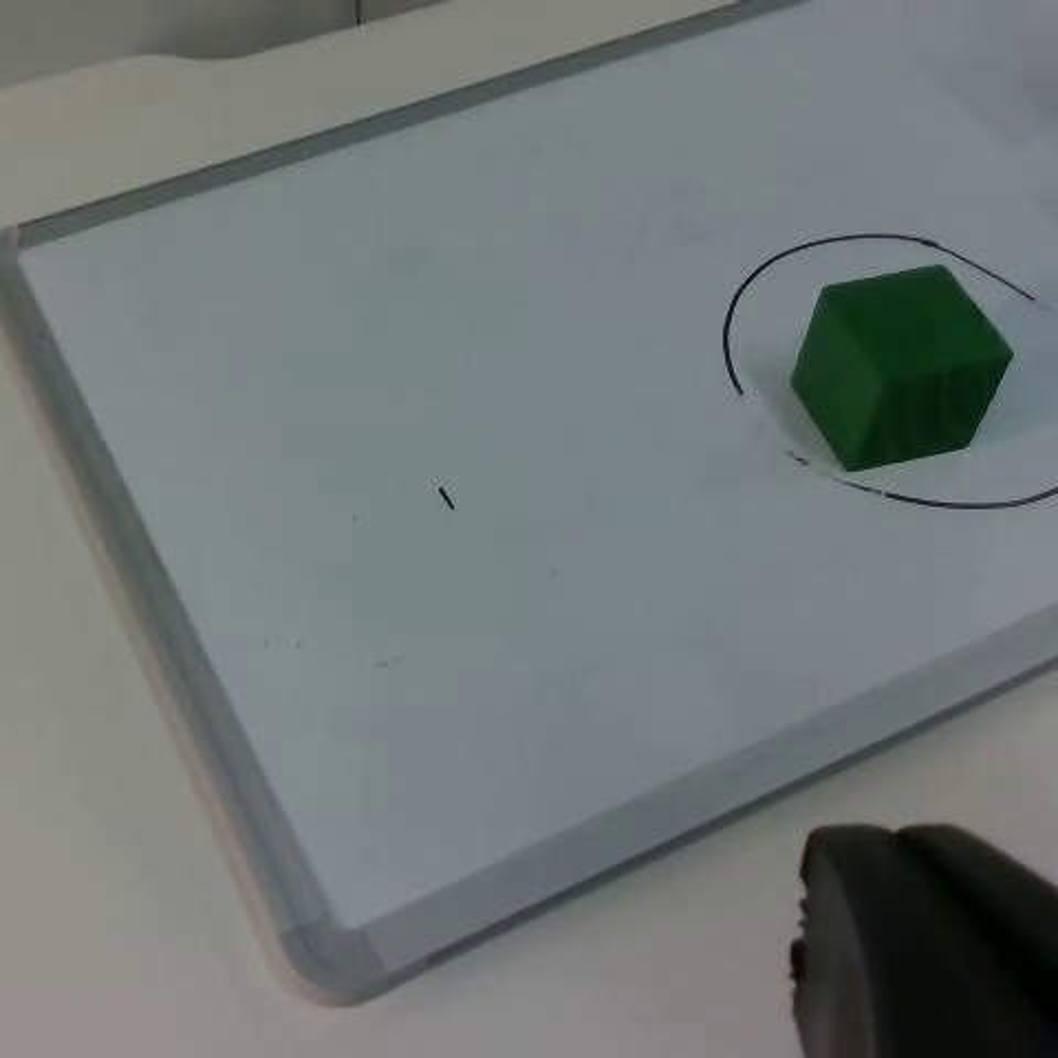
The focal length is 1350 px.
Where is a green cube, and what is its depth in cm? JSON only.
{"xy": [904, 362], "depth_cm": 48.1}
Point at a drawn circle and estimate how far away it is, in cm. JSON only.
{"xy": [865, 236], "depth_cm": 59.8}
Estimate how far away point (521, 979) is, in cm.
39.3
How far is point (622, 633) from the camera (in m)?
0.468
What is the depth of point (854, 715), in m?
0.445
